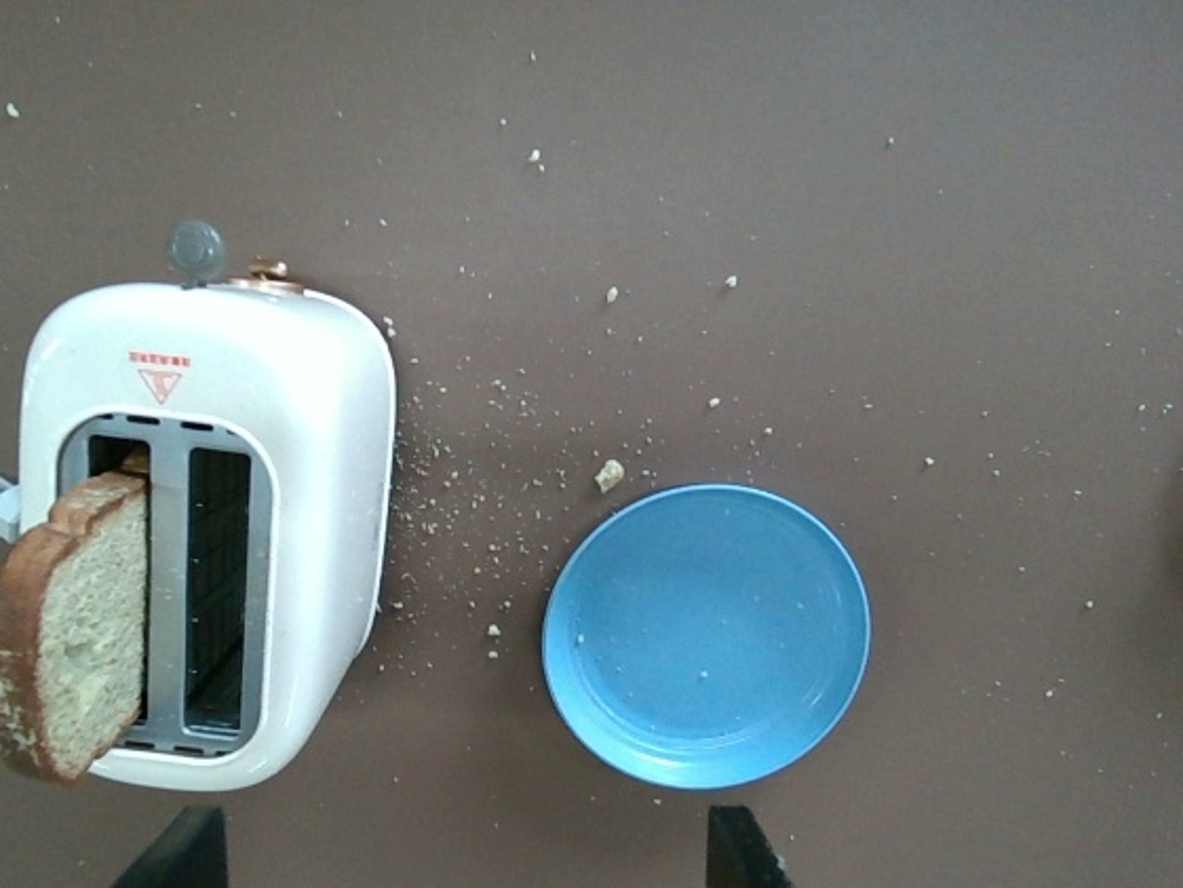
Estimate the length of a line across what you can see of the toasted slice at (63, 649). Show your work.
Actual size ≈ 10.6 cm
Edge pixels: (60, 781), (68, 492)
Size in the image = √((68 - 60)² + (781 - 492)²) = 289 px
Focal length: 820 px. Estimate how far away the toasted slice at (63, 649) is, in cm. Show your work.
Distance from the camera = focal length · actual size / size in the image = 820 · 10.6 / 289 = 30.1 cm
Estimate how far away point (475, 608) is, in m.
0.511
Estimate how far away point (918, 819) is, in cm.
54.8
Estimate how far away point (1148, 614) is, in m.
0.511
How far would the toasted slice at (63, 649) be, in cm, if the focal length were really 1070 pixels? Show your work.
Distance from the camera = focal length · actual size / size in the image = 1070 · 10.6 / 289 = 39.2 cm
